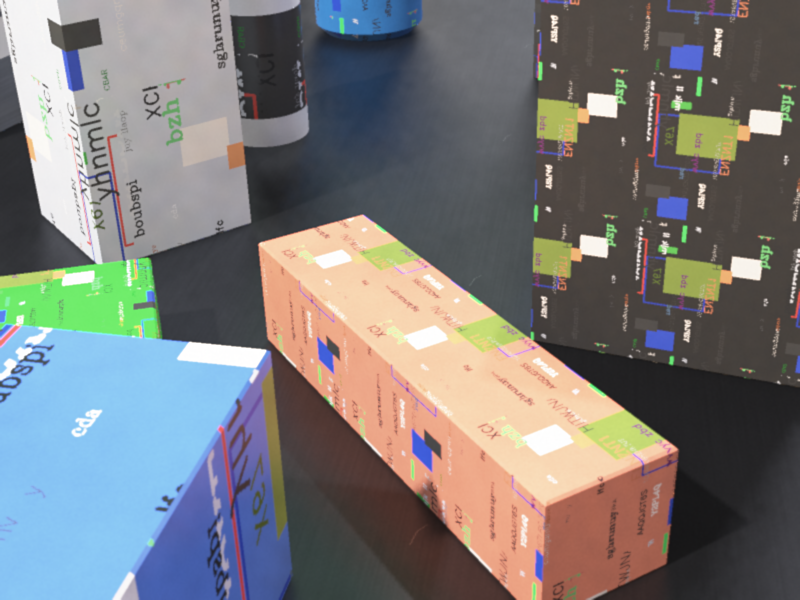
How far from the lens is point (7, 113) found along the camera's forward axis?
0.632 meters

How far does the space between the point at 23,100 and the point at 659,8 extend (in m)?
0.283

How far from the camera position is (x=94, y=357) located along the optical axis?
288mm

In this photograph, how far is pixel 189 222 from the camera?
1.653 ft

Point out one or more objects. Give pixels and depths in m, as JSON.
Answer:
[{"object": "box", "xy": [472, 413], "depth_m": 0.321}]

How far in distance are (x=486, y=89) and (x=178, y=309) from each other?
27.9 centimetres

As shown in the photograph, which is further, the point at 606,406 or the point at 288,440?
the point at 288,440

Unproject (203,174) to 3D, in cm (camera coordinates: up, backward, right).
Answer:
(5.3, -49.9, -8.3)

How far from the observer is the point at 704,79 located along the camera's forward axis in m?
0.361

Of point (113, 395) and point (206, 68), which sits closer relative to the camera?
point (113, 395)

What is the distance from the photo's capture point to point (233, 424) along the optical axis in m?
0.268

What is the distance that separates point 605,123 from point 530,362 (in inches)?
3.49

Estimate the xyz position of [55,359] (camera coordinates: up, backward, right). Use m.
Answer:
(-0.015, -0.287, -0.084)

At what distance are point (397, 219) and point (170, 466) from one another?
28.7 centimetres

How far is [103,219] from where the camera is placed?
479mm

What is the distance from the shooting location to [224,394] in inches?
10.71

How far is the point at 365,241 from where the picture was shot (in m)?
0.414
